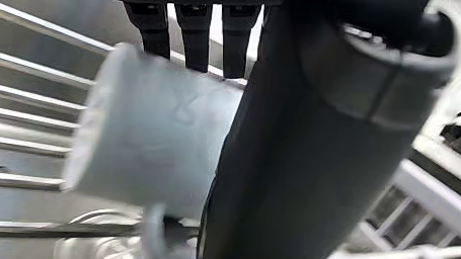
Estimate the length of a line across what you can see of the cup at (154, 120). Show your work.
True size ≈ 5.5 cm
Opposite edges: (126, 203), (174, 63)
Size in pixels = sqrt((174 - 126)^2 + (203 - 63)^2) = 148 px
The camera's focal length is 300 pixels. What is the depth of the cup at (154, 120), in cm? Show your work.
Distance from the camera = focal length * true size / size in pixels = 300 * 5.5 / 148 = 11.1 cm
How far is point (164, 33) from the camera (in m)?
0.137
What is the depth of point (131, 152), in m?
0.107
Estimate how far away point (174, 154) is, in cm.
11.1
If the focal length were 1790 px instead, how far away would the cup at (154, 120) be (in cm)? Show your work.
Distance from the camera = focal length * true size / size in pixels = 1790 * 5.5 / 148 = 66.5 cm
